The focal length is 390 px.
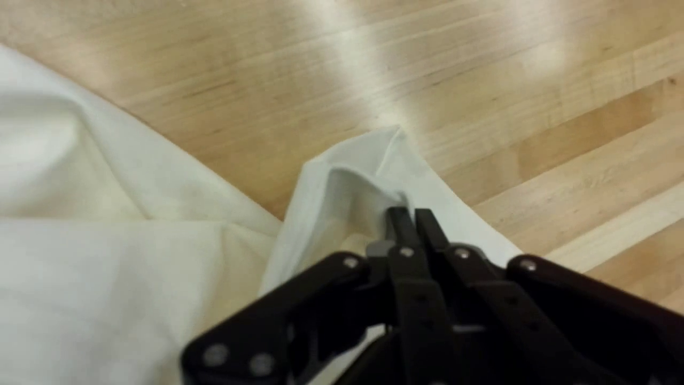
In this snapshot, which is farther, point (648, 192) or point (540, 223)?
point (648, 192)

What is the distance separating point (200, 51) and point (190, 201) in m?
0.074

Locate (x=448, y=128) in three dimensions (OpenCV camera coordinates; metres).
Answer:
(0.062, -0.038, 0.231)

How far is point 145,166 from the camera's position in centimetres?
18.6

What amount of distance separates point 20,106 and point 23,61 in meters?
0.019

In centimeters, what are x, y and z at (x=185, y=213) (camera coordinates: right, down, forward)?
(-7.9, 1.0, 19.6)

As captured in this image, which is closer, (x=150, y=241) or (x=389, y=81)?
(x=150, y=241)

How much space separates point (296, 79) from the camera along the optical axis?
0.666 ft

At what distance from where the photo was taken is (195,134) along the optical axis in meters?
0.193

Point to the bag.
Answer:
[79,289]

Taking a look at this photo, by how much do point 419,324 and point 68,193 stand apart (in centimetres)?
17.4

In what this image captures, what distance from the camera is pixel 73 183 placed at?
0.595 ft

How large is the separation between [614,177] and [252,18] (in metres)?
0.257

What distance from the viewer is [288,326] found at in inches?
3.61

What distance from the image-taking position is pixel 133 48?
0.607 ft

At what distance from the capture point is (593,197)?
269mm

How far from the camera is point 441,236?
0.464 feet

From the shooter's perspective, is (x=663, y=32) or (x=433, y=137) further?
(x=663, y=32)
